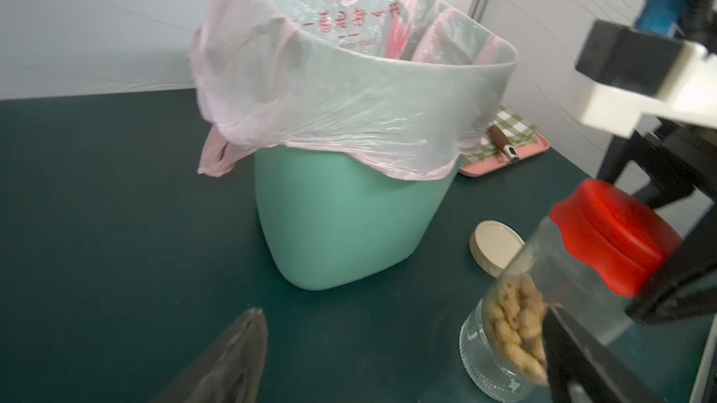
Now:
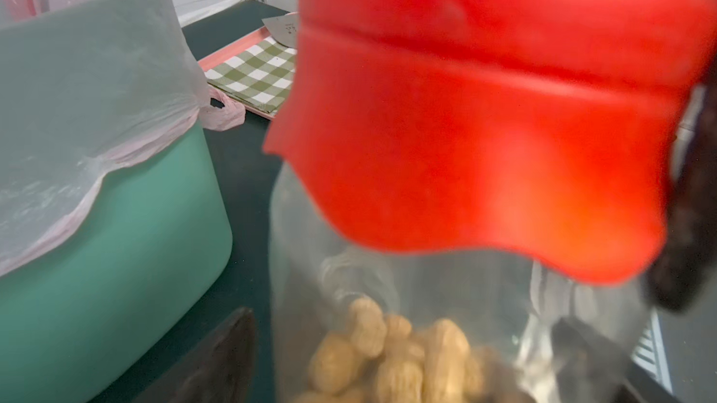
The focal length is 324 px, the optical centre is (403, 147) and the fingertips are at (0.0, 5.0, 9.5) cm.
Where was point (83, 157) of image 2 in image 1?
[454, 140]
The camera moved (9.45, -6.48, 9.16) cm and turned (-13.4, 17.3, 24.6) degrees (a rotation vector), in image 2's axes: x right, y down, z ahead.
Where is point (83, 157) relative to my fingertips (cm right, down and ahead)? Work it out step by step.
In image 1: (454, 140)
Lens distortion: small
Without the rotation = (454, 140) rotated by (13.4, -17.3, -24.6) degrees = (333, 64)
Shift in x = 333 − 83 = 250 px
Pixels from centre = 333 − 403 = -70 px
Depth = (focal length × move right − pixels from centre × move ahead) / shift = (324 × 9.45 − (-70) × 9.16) / 250 = (3061.8 − (-641.2)) / 250 = 3703 / 250 = 14.8 cm
Right of the camera = (x − centre x) × depth / focal length = (83 − 403) × 14.8 / 324 = -14.6 cm
Down from the camera = (y − centre y) × depth / focal length = (157 − 147) × 14.8 / 324 = 0.5 cm
From the fingertips = (right, down, depth) − fingertips = (-14.6, 0.5, 14.8) − (0.0, 5.0, 9.5) = (-14.6, -4.5, 5.3) cm
Between the fingers? no
